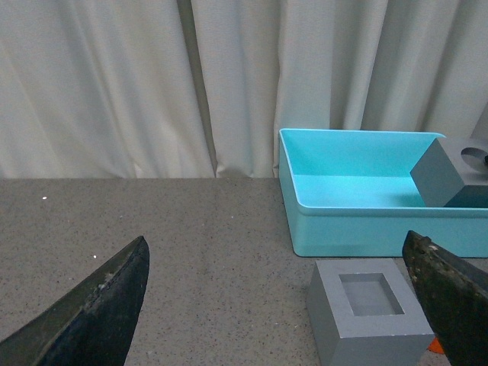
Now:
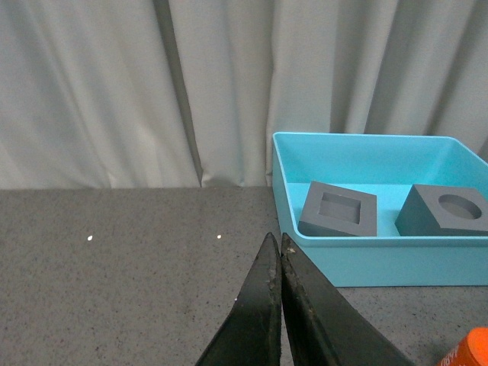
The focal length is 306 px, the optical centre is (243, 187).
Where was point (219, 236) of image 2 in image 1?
[232, 217]
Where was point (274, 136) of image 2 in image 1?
[281, 131]
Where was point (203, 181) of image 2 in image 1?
[218, 172]
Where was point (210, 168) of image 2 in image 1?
[224, 160]
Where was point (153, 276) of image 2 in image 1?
[176, 246]
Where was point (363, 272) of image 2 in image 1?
[356, 241]
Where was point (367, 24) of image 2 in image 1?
[359, 34]
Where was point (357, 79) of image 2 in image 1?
[353, 81]
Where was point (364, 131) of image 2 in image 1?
[361, 128]
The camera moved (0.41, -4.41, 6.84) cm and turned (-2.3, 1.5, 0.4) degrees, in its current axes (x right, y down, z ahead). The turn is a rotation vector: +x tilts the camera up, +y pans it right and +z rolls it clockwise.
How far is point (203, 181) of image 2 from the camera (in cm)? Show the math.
In image 1: (218, 172)
Lens distortion: small
Corrected for the turn = (218, 172) rotated by (2.3, -1.5, -0.4) degrees = (210, 160)
Disparity in y = 160 − 181 = -21 px
Pixels from centre = 160 − 187 = -27 px
Depth = (focal length × move down − pixels from centre × move ahead) / disparity = (306 × (-4.41) − (-27) × 6.84) / (-21) = (-1349.46 − (-184.68)) / (-21) = -1164.78 / (-21) = 55.5 cm
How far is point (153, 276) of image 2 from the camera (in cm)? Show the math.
In image 1: (176, 246)
Lens distortion: small
Corrected for the turn = (176, 246) rotated by (2.3, -1.5, -0.4) degrees = (168, 234)
Disparity in y = 234 − 276 = -42 px
Pixels from centre = 234 − 187 = 47 px
Depth = (focal length × move down − pixels from centre × move ahead) / disparity = (306 × (-4.41) − 47 × 6.84) / (-42) = (-1349.46 − 321.48) / (-42) = -1670.94 / (-42) = 39.8 cm
